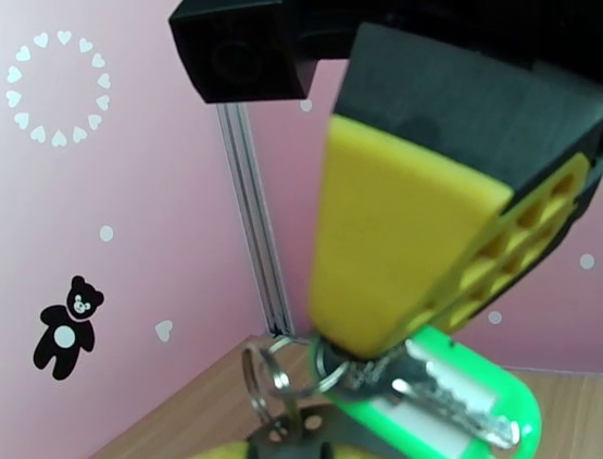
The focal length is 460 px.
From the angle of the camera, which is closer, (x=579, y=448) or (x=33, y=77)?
(x=579, y=448)

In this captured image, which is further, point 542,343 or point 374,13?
point 542,343

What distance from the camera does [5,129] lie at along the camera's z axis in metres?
0.490

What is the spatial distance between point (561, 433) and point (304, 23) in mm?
524

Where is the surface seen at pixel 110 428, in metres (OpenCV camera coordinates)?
(-0.291, 0.304, 0.601)

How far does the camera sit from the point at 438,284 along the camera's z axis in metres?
0.072

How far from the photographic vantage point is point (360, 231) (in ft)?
0.254

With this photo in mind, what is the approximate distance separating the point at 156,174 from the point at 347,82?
26.07 inches

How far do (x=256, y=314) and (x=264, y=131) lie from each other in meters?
0.352

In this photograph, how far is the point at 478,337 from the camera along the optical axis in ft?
2.241

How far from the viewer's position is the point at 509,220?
0.073 meters

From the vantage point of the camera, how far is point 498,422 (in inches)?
2.80

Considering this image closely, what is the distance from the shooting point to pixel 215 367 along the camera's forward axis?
766 millimetres

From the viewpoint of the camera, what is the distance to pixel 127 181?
25.82 inches

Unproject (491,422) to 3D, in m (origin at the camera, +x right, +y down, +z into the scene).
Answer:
(0.035, 0.035, 0.071)

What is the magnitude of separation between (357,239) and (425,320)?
0.065 feet

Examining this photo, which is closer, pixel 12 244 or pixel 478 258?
pixel 478 258

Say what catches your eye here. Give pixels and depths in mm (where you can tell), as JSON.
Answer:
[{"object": "small ring", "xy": [264, 376]}, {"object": "green-headed key", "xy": [462, 426], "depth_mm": 73}]
